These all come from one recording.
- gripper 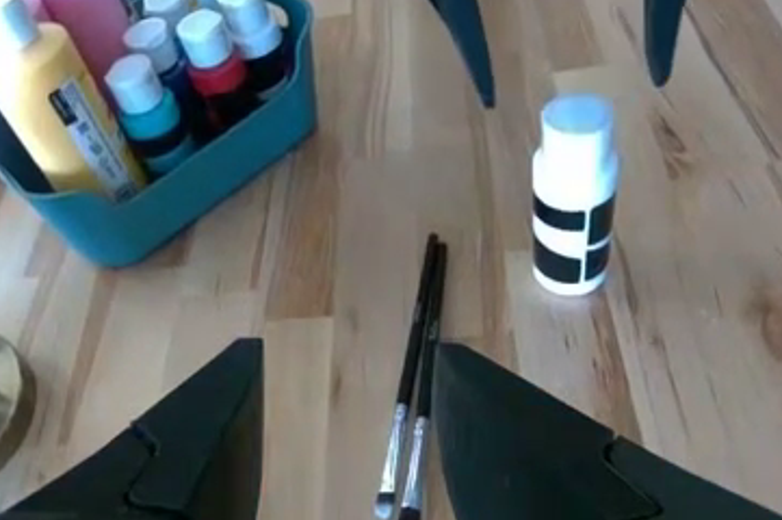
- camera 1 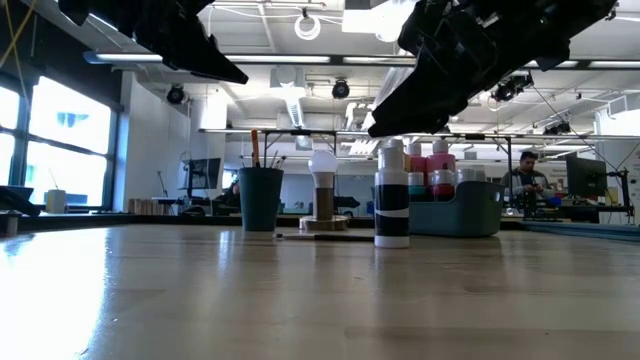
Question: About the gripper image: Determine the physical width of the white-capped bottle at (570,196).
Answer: 3.2 cm.

